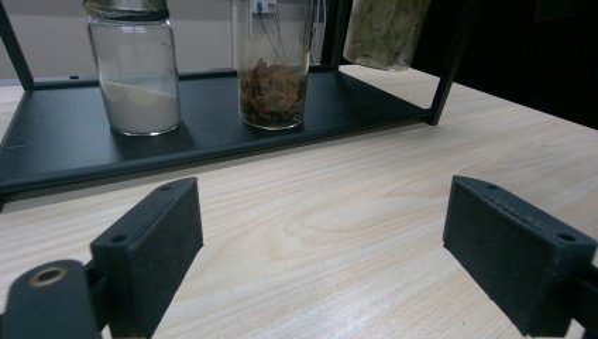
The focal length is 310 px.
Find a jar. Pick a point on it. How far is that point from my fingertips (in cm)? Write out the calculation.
Where the fingertips would meet: pixel (324, 189), depth ≈ 11.4 cm
Jar: pixel (130, 24), depth ≈ 20.6 cm
Forward = object depth - fingertip depth = 20.6 - 11.4 = 9.2 cm
Right of the fingertips ≈ -12.4 cm
Down from the fingertips ≈ -10.6 cm
Straight-line distance = √(forward² + right² + down²) = √(9.2² + (-12.4)² + (-10.6)²) = 18.7 cm
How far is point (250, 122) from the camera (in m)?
0.29
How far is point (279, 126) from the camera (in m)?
0.28
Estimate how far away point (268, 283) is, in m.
0.15
